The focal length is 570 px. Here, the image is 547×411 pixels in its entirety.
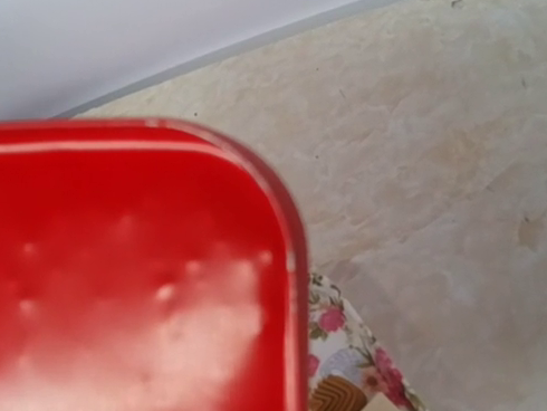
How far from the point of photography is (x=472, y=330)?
0.30m

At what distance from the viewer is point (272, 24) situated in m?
0.55

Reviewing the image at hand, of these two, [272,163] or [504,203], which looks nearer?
[504,203]

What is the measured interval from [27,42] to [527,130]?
0.51 metres

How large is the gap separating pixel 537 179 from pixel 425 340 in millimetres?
119

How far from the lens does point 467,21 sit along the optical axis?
1.368 ft

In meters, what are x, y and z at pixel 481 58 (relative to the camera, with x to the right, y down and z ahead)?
(0.150, -0.107, 0.392)

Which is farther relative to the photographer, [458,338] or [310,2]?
[310,2]

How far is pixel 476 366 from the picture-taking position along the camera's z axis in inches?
11.31

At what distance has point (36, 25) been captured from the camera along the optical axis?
0.56 metres

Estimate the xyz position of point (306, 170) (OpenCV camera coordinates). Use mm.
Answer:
(24, -26, 417)

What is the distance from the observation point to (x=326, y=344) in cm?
33.6

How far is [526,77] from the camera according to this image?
365mm

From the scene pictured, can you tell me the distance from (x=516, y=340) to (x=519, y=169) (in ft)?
0.36

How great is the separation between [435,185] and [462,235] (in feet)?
0.14

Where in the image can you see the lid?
(109, 313)

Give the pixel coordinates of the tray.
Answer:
(334,325)

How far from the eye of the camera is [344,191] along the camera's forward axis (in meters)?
0.39

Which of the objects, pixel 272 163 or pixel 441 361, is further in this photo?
pixel 272 163
